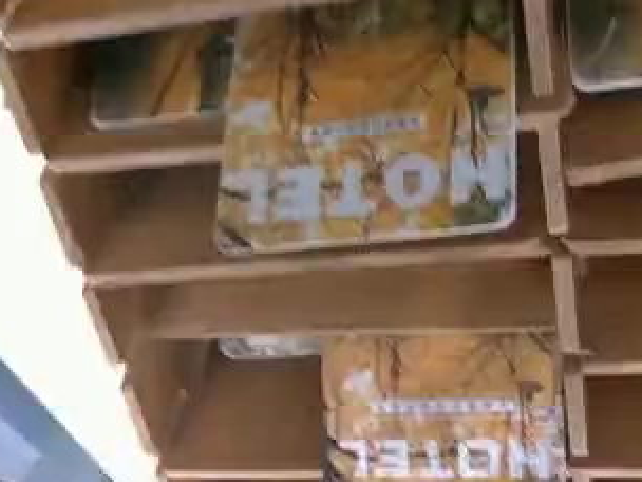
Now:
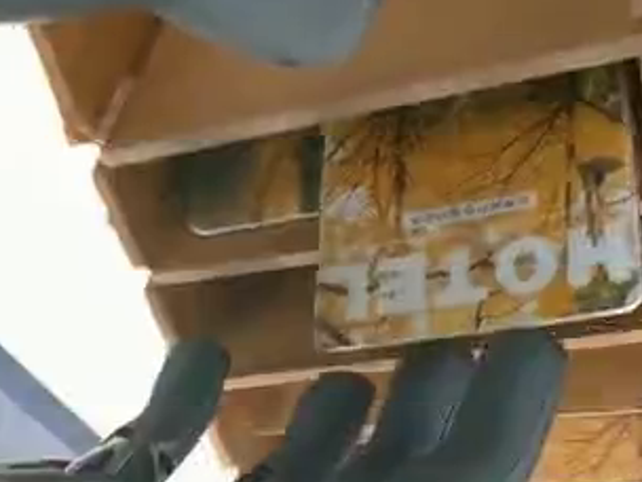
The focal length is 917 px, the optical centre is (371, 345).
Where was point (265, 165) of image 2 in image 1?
[168, 65]
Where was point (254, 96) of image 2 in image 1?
out of view
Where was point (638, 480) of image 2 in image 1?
[507, 396]
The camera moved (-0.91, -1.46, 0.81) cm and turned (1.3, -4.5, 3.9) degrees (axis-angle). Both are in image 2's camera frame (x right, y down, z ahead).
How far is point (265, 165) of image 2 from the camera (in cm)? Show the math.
In image 1: (168, 65)
Lens distortion: small
Corrected for the turn = (168, 65) rotated by (-1.3, 4.5, -3.9) degrees = (226, 103)
Parallax in y = 103 - 165 = -62 px
Pixels from centre = 103 - 345 = -242 px
Depth = (focal length * move down - pixels from centre * move ahead) / parallax = (917 * (-1.46) - (-242) * 0.81) / (-62) = (-1338.82 - (-196.02)) / (-62) = -1142.8 / (-62) = 18.4 cm
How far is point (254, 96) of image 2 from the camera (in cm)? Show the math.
In image 1: out of view, so can't triangulate
Estimated depth: about 16.1 cm
